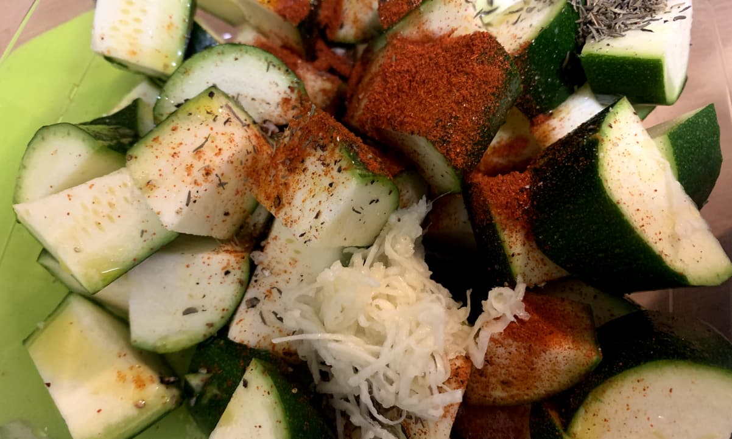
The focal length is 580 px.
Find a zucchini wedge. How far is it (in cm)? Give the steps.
Position in the image: (97, 228)
Edge pixels: (19, 221), (177, 234)
Apparent span = √((177 - 19)² + (234 - 221)²) = 159 px
Actual span ≈ 3.6 cm
Distance = focal length · actual span / apparent span = 580 · 3.6 / 159 = 13.1 cm
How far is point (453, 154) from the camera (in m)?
0.12
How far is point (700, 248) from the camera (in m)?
0.12
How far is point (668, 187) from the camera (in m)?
0.12
